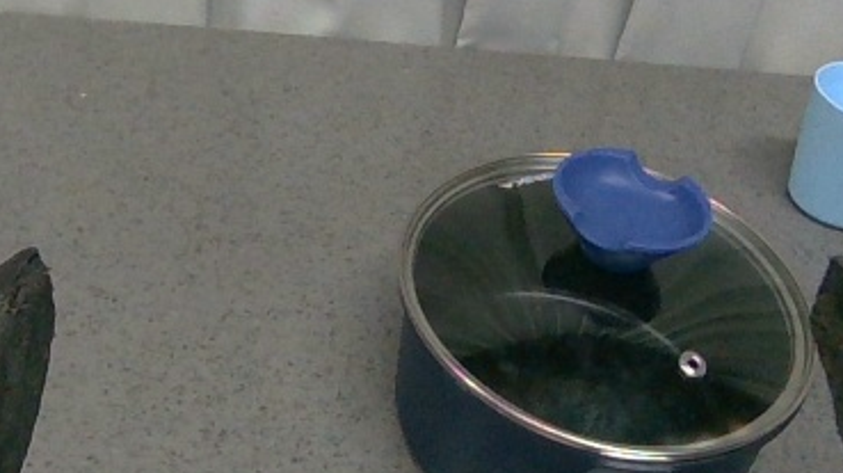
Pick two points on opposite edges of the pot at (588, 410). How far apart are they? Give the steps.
Real size: about 14.3 cm
Edge pixels: (399, 361), (778, 433)
Size in the image = sqrt((778 - 399)^2 + (433 - 361)^2) = 386 px
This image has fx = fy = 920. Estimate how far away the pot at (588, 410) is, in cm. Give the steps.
Depth = focal length * real size / size in the image = 920 * 14.3 / 386 = 34.1 cm
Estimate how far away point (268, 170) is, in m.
0.57
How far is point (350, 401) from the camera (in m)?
0.43
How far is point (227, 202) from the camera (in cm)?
54.5
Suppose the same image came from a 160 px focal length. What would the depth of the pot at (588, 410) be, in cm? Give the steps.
Depth = focal length * real size / size in the image = 160 * 14.3 / 386 = 5.9 cm
